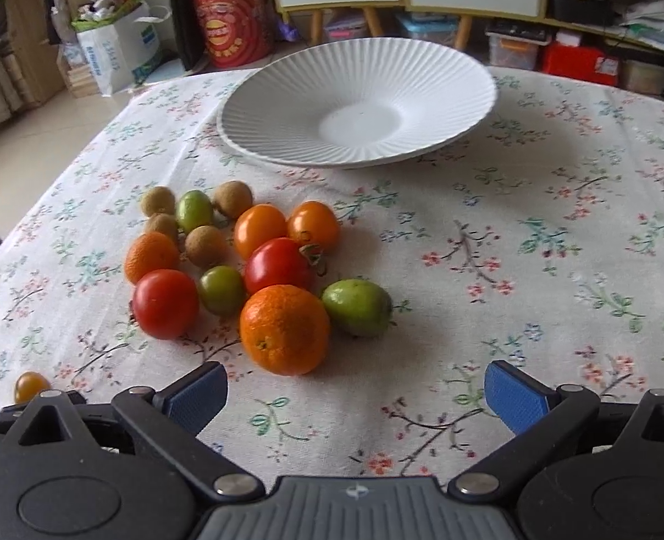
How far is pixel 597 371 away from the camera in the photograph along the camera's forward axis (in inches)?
6.52

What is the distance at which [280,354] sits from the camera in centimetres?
16.9

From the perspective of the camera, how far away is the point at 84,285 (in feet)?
0.841

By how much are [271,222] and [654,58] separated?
1252 millimetres

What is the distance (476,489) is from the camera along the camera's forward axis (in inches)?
2.10

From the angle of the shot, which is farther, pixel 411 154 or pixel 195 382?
pixel 411 154

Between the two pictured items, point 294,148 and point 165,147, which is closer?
point 294,148

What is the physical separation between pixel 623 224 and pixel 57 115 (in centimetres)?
197.8

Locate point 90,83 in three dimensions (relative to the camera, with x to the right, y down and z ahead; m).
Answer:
(-1.043, -0.789, 1.392)

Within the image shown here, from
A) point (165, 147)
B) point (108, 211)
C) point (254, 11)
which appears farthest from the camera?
point (254, 11)

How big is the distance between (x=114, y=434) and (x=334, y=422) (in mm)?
113

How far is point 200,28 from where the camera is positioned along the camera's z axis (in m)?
1.207

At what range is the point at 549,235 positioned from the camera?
21.8cm

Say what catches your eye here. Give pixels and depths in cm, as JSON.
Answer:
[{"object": "green fruit", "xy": [358, 307], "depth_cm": 18.4}, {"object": "tablecloth", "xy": [579, 237], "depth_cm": 21.7}, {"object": "red drum", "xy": [225, 26], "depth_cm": 115.2}]

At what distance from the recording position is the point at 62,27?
3.778 feet

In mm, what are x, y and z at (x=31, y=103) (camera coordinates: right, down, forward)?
(-1578, -855, 1568)

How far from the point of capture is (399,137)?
27.9 cm

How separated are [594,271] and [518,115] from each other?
173 millimetres
